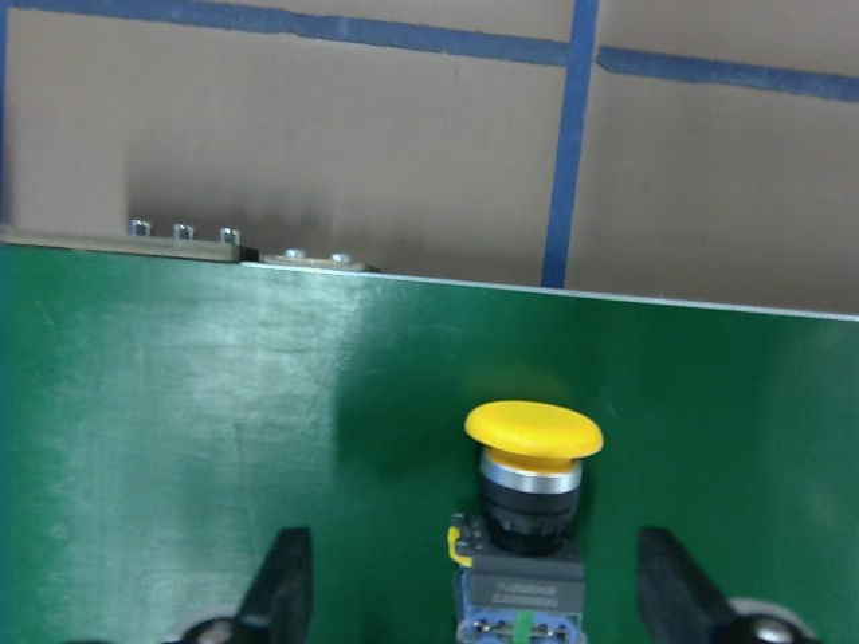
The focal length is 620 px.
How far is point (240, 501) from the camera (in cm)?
20.4
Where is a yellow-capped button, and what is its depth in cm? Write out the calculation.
Position in the image: (538, 430)
Edges: (466, 420), (603, 439)
Size in pixels = sqrt((603 - 466)^2 + (439 - 420)^2) = 138 px
Actual size ≈ 4.3 cm
Depth = focal length * actual size / size in pixels = 620 * 4.3 / 138 = 19.3 cm
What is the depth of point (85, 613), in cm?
20.6
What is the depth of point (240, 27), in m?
0.255
